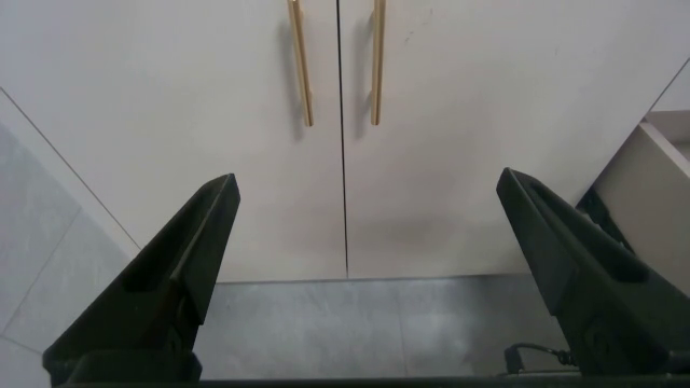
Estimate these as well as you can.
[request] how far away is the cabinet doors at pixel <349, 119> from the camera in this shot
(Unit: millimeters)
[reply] 436 millimeters.
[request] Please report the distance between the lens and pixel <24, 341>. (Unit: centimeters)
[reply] 46.2 centimeters.
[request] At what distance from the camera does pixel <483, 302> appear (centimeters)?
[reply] 82.2 centimeters.
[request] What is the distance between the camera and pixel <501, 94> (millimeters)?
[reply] 416 millimeters.
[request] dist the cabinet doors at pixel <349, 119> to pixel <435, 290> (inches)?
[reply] 22.0 inches.
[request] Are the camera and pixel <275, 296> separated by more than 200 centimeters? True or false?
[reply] False.
